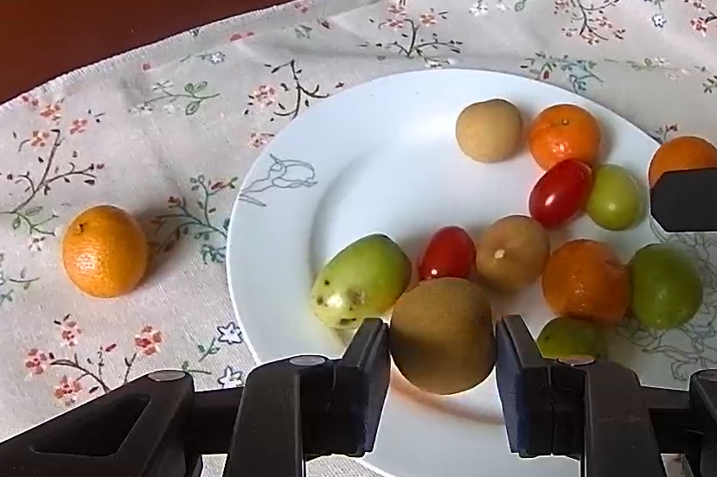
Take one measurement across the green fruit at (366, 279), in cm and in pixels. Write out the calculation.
True size ≈ 3.6 cm
Opposite edges: (318, 317), (403, 251)
Size in pixels = √((403 − 318)² + (317 − 251)²) = 108 px
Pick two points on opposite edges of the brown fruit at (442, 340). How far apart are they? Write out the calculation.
True size ≈ 2.9 cm
Opposite edges: (440, 278), (444, 395)
Size in pixels = √((444 − 440)² + (395 − 278)²) = 117 px
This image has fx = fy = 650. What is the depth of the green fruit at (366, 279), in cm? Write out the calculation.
Distance from the camera = focal length × true size / size in pixels = 650 × 3.6 / 108 = 21.7 cm
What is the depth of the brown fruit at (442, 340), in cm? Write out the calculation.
Distance from the camera = focal length × true size / size in pixels = 650 × 2.9 / 117 = 16.1 cm
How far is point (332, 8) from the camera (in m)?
0.354
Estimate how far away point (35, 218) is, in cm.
22.8
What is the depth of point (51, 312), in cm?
20.6
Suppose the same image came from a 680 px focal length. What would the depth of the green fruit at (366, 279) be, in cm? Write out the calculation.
Distance from the camera = focal length × true size / size in pixels = 680 × 3.6 / 108 = 22.7 cm
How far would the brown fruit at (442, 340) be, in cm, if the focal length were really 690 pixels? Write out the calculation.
Distance from the camera = focal length × true size / size in pixels = 690 × 2.9 / 117 = 17.1 cm
